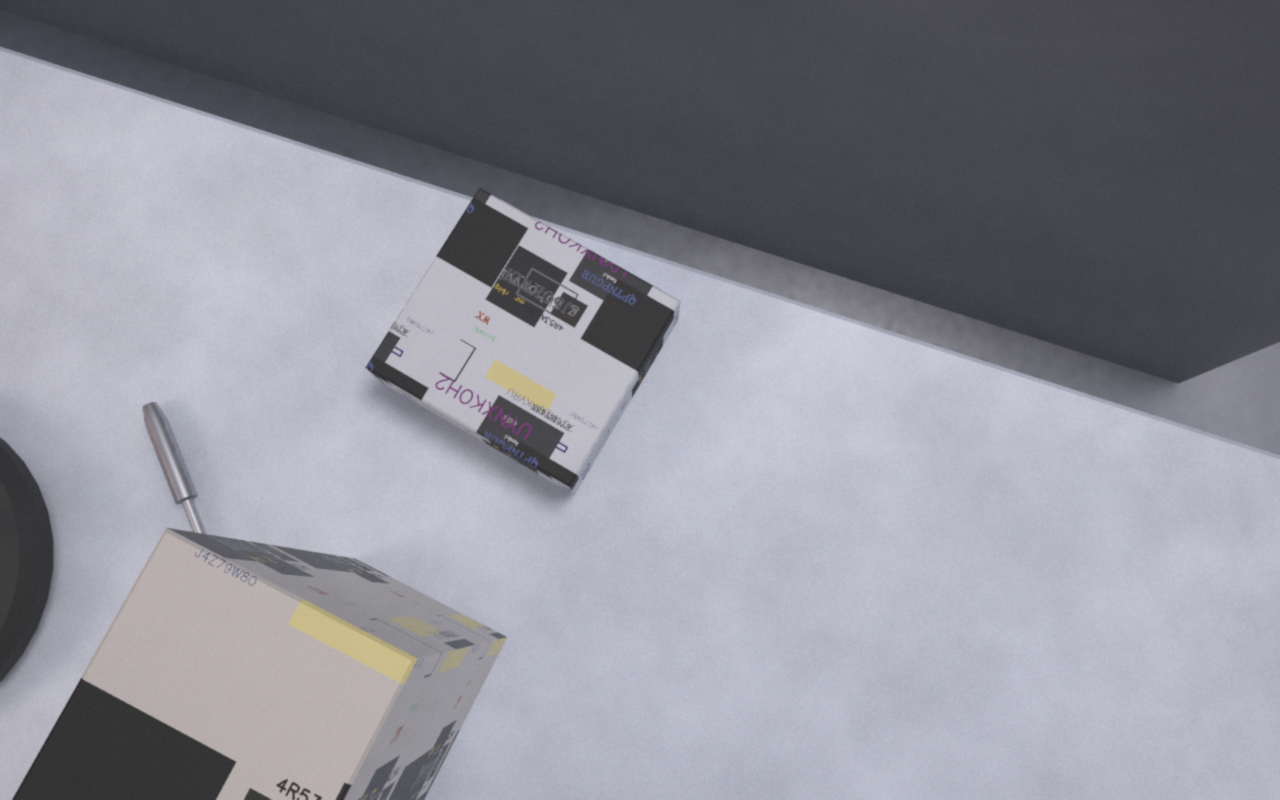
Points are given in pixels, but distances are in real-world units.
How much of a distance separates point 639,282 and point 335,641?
0.190 m

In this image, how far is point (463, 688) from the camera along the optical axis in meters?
0.352

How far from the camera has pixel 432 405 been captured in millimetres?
393

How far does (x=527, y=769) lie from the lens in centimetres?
40.1

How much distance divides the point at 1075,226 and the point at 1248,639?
559mm

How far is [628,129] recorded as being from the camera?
101.2cm

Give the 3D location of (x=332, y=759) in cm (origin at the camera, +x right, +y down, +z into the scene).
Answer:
(-6.2, 7.2, 24.0)

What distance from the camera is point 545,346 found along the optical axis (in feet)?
1.298

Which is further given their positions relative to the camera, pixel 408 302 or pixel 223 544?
pixel 408 302

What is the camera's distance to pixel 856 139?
88.7 centimetres

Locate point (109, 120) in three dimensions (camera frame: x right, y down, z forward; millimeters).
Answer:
(-197, -104, 441)

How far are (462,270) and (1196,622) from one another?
0.279m

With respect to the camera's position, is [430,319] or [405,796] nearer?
[405,796]

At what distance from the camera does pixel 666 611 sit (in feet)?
1.346

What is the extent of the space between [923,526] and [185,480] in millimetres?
257

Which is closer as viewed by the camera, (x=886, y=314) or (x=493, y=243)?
(x=493, y=243)

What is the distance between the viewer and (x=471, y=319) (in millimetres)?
397
